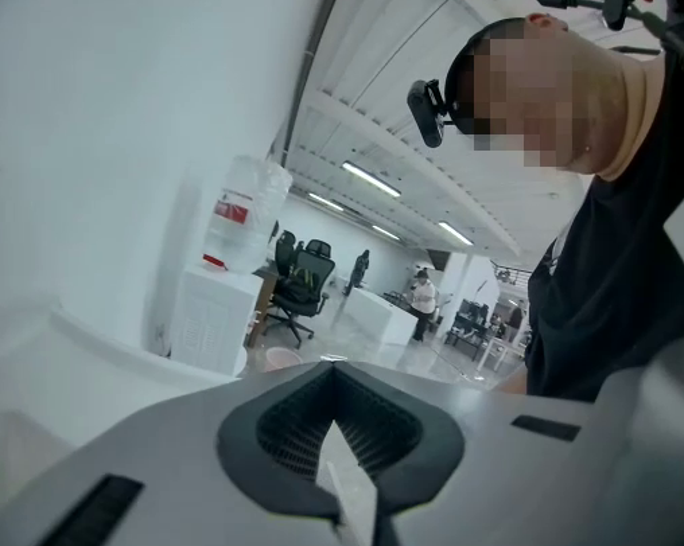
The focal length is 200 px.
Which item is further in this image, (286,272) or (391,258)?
(391,258)

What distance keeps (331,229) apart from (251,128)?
411.9 cm

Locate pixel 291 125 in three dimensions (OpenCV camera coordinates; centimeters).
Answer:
(-78.6, -234.8, 272.7)

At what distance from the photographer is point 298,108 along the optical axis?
7.384 ft

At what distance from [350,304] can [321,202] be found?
2821mm

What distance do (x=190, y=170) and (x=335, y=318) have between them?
3414 millimetres

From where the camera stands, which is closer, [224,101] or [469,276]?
[224,101]

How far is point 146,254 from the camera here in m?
0.551

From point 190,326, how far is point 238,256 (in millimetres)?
327

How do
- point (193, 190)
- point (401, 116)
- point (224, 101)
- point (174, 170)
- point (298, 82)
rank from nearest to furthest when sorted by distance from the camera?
point (174, 170)
point (224, 101)
point (193, 190)
point (298, 82)
point (401, 116)

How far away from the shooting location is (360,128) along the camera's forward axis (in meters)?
2.333

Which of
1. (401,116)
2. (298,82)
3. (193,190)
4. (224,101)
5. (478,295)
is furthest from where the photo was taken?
(478,295)

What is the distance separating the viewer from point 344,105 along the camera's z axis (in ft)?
7.104

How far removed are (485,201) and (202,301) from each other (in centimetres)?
411.4

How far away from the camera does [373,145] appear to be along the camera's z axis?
2.915 metres

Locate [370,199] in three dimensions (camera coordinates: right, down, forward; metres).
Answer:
(0.775, -1.939, 5.154)

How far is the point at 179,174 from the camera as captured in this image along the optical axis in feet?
1.961

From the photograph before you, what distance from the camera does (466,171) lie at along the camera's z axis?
2.543 m

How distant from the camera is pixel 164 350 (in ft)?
3.063

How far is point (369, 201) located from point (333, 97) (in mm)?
3224

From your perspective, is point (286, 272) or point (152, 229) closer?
point (152, 229)

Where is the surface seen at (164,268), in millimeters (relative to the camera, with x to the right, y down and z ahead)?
(-799, -16, 737)

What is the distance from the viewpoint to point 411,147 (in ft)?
8.461
